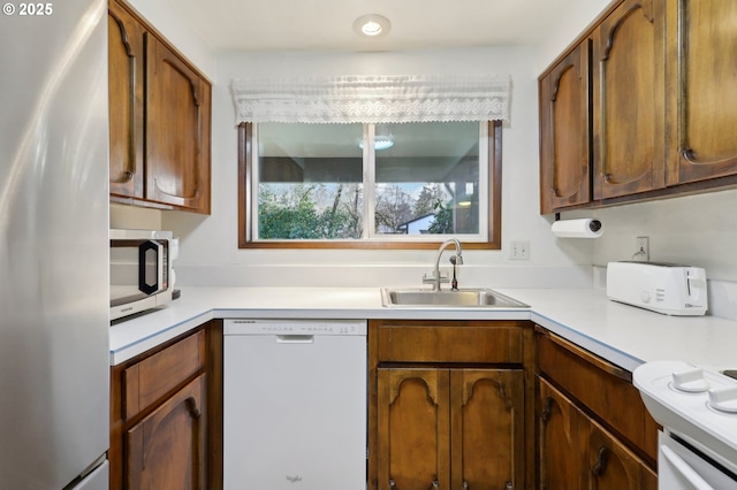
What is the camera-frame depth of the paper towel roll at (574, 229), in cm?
168.4
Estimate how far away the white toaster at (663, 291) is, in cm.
125.9
